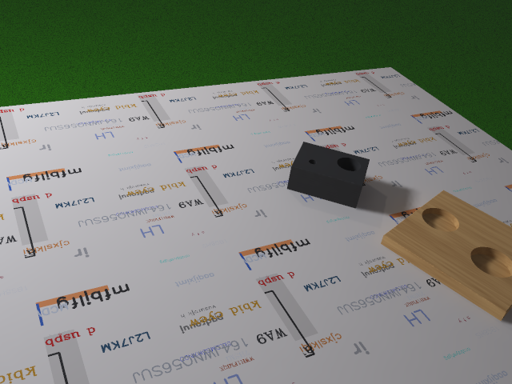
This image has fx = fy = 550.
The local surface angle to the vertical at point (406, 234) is 90°.
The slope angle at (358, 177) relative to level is 0°.
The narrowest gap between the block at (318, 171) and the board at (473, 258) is 5 cm.
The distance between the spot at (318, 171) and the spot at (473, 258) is 17 cm.
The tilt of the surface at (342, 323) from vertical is 90°.
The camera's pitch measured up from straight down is 54°.
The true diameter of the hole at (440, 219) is 4 cm.
